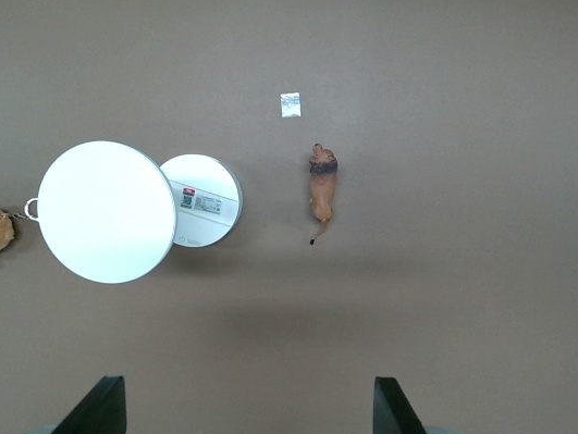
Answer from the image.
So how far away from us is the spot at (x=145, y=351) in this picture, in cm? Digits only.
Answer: 58.5
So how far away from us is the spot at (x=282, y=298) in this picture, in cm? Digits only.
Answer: 57.3
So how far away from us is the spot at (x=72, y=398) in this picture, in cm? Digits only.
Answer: 59.4
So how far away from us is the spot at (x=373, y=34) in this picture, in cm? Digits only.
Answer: 53.4
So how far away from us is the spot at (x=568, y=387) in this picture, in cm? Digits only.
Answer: 58.1
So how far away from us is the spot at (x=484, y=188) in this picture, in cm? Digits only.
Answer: 55.3
